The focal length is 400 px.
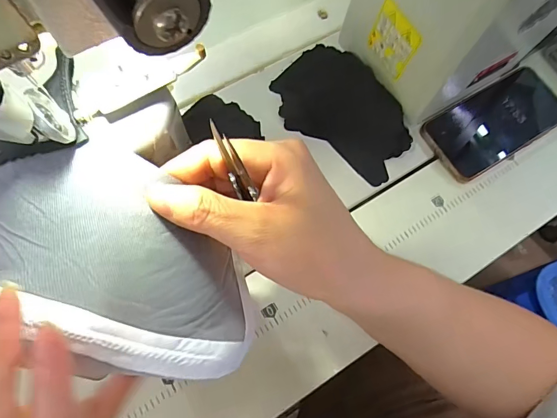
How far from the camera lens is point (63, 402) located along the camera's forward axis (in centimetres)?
17.1

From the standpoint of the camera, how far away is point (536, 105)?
523 millimetres

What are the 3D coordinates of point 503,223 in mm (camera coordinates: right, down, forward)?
(222, 15, 383)

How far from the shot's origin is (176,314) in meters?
0.200

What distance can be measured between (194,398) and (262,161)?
0.230 m

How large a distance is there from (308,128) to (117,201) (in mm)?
245

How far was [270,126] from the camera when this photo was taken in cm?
40.7

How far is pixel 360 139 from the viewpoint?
398mm

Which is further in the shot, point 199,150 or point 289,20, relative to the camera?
point 289,20

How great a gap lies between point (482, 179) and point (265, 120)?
0.755 feet

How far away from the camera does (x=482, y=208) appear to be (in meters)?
0.389

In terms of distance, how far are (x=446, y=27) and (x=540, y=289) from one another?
409 mm

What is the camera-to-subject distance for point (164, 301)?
0.198 m

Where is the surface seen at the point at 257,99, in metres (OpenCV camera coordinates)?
(-0.021, -0.114, 0.411)

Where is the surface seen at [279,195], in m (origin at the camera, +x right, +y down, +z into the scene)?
(0.000, -0.007, 0.192)

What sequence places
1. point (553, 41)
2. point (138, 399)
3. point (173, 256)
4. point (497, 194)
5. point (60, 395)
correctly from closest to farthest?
1. point (60, 395)
2. point (173, 256)
3. point (138, 399)
4. point (497, 194)
5. point (553, 41)

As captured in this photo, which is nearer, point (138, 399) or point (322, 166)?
point (138, 399)

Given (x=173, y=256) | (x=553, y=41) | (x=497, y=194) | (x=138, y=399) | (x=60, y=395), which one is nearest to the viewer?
(x=60, y=395)

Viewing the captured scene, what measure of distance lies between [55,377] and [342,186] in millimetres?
292

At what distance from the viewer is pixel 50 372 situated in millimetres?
163

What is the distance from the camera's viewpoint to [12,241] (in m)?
0.203

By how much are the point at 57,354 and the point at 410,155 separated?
0.351m

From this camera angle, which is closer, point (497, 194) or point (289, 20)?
point (497, 194)
